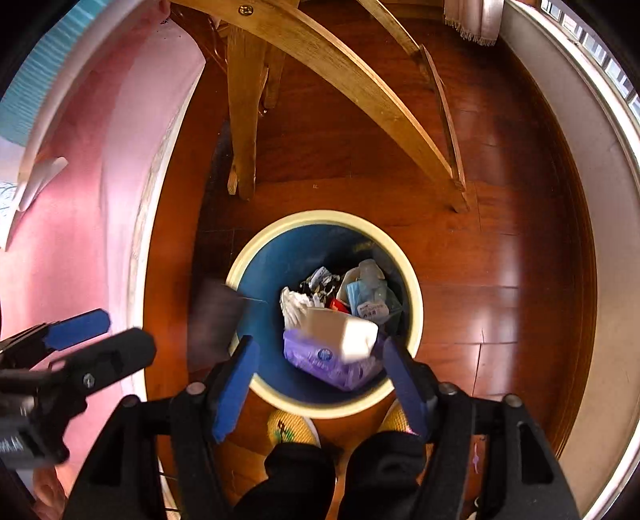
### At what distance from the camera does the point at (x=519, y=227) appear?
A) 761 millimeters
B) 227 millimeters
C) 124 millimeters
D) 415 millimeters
D) 415 millimeters

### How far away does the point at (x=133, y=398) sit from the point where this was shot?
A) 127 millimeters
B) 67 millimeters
B) 67 millimeters

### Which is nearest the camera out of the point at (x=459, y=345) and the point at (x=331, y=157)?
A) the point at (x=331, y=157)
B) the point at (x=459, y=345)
B) the point at (x=459, y=345)

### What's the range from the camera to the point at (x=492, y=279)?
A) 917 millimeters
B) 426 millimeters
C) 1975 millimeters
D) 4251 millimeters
B) 426 millimeters

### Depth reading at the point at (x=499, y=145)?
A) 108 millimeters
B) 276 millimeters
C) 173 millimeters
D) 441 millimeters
D) 441 millimeters

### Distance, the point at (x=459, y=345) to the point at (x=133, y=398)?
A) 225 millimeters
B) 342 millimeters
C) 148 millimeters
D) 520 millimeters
D) 520 millimeters

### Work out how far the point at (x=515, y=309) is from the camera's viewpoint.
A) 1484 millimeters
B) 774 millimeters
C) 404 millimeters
C) 404 millimeters

